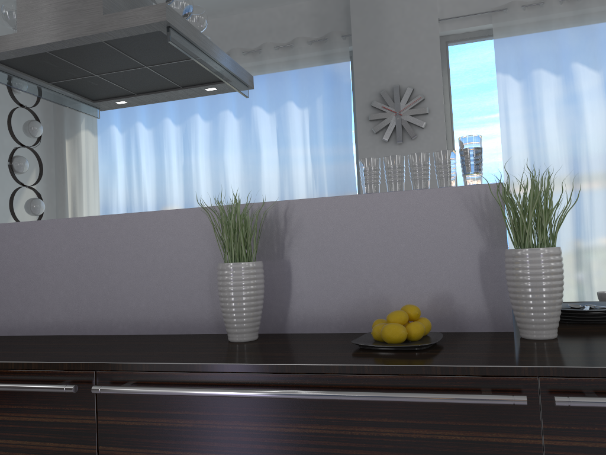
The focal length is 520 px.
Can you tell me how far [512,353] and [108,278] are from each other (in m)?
1.42

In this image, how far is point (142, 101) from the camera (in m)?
3.00

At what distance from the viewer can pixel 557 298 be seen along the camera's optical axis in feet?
4.58

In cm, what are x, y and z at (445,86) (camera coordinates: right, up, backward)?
(127, 126, -469)

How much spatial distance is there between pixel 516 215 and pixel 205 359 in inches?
37.0

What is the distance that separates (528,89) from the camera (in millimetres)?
4321

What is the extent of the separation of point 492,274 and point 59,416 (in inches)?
51.2

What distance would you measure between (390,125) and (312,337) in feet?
10.5

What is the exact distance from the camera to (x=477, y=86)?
4633 mm

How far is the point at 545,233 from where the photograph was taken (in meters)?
1.41

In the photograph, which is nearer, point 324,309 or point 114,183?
point 324,309

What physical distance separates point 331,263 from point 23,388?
953 millimetres

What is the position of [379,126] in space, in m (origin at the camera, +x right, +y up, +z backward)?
(0.66, 0.87, -4.53)

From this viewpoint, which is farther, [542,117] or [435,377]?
[542,117]

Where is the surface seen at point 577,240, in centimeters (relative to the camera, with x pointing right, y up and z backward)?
(218, -10, -417)

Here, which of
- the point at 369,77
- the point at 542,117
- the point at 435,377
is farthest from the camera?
the point at 369,77

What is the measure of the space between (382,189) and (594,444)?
3.57 m

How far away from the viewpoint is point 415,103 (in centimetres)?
445

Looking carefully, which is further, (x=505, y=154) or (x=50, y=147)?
(x=50, y=147)

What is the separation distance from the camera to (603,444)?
1.07 metres

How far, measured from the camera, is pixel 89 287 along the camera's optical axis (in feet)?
6.49

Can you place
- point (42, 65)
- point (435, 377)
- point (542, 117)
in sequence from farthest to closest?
point (542, 117) > point (42, 65) > point (435, 377)

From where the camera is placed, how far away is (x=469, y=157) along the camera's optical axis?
1.63 meters
